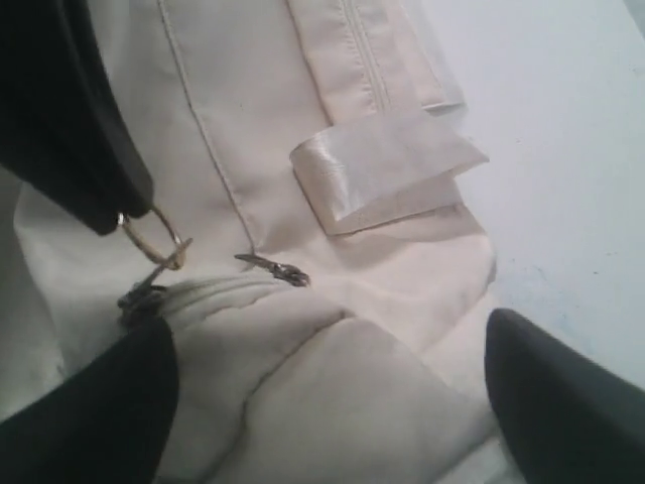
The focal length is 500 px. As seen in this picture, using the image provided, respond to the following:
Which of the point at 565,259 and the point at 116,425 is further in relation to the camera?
the point at 565,259

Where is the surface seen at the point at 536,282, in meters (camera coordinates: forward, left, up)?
(0.384, -0.165, -0.047)

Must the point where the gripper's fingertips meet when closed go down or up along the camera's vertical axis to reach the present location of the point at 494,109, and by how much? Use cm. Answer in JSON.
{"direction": "up", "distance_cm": 12.8}

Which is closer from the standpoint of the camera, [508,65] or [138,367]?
[138,367]

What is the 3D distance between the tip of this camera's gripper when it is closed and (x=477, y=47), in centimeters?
38.6

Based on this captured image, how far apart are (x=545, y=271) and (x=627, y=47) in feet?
0.948

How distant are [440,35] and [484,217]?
15.9 cm

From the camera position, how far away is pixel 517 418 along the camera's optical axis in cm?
10.5

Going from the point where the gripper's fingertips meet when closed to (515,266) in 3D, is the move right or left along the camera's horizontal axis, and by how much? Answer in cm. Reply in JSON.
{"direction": "right", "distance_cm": 14.6}

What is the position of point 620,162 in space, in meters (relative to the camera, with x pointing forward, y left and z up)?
(0.459, -0.274, 0.054)

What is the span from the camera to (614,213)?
17.22 inches

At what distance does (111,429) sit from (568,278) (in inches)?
15.20

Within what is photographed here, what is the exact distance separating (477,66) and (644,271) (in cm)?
22.7

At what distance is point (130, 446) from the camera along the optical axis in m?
0.096

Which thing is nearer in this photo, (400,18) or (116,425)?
(116,425)

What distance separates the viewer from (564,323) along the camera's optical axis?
1.253 ft

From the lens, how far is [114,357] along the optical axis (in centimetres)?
9.9

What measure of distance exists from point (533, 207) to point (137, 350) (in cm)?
37.1

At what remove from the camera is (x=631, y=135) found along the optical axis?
47.7cm

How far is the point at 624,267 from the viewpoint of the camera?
1.386 feet

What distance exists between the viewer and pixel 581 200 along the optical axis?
42.7 centimetres

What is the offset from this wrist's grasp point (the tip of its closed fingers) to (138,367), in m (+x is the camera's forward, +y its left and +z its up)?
(-0.021, 0.038, 0.005)

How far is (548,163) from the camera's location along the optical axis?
425 mm

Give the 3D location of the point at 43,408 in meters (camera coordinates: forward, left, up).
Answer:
(0.082, 0.045, -0.030)

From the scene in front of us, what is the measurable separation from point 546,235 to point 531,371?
0.336m
